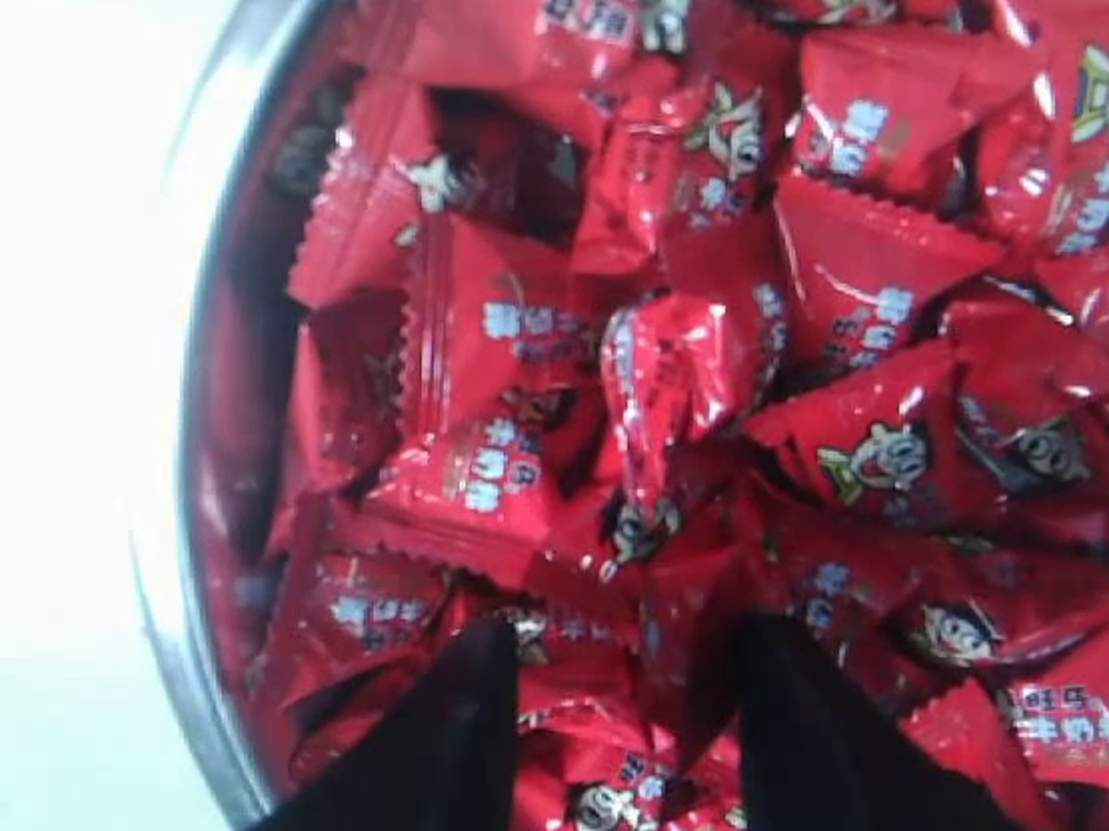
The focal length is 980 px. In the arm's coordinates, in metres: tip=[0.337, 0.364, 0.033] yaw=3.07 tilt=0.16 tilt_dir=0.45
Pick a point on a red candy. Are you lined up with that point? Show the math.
Red candy: at (860, 304)
Where the gripper would land: (633, 672)
Error right in the image ≈ 0.025 m
Error up in the image ≈ 0.041 m
Image right, in the arm's axes = (cos(yaw), sin(yaw)) = (cos(3.07), sin(3.07)) = (-0.997, 0.072)
Image up, in the arm's axes = (-sin(yaw), cos(yaw)) = (-0.072, -0.997)
Move = error right × image right + error up × image up = 0.025 × (-0.997, 0.072) + 0.041 × (-0.072, -0.997) = (-0.028, -0.039) m
Target = tip + move = (0.337, 0.364) + (-0.028, -0.039) = (0.309, 0.325) m
Distance to move = √((-0.028)² + (-0.039)²) = 0.048 m
Lined up (within 0.02 m)? 0.048 ≥ 0.02, so no
